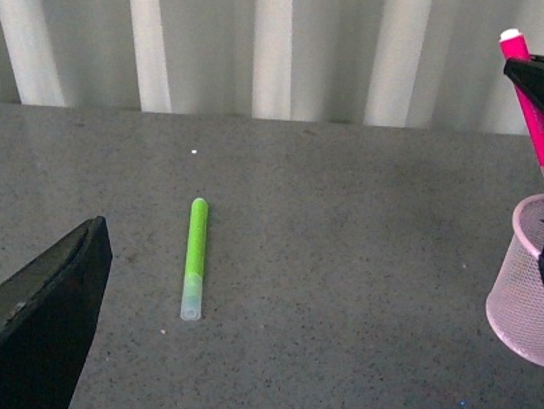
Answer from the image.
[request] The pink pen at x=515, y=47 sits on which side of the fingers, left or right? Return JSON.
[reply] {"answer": "right"}
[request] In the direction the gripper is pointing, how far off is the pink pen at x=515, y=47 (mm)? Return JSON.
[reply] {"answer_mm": 223}
